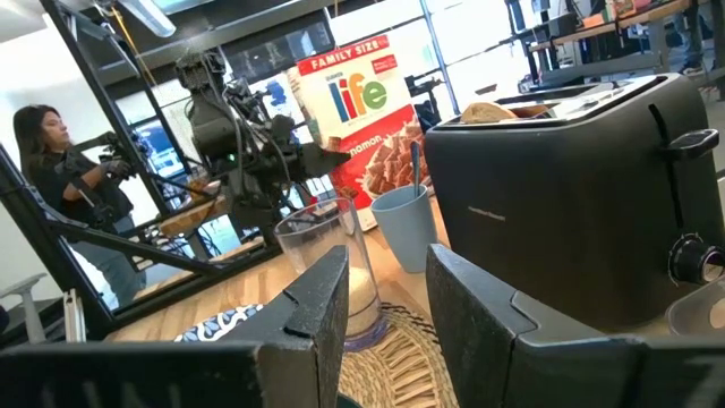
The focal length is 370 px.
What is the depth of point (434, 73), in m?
4.346
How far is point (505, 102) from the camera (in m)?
0.373
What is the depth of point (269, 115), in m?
0.598
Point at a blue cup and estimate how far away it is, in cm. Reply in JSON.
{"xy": [401, 211], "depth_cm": 45.0}
